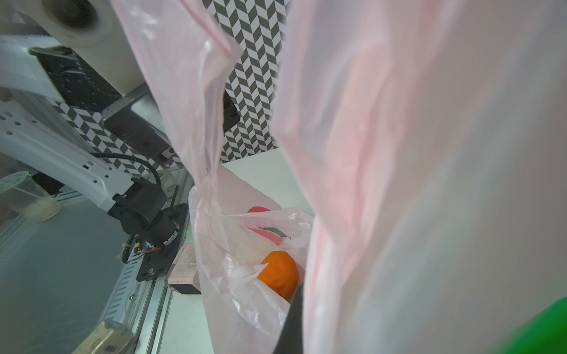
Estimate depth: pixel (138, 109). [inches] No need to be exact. 6
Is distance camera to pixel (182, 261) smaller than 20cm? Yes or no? no
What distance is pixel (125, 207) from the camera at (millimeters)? 356
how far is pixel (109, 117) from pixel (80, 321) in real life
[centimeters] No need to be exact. 45
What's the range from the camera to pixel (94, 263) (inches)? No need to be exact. 18
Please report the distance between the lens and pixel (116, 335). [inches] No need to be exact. 12
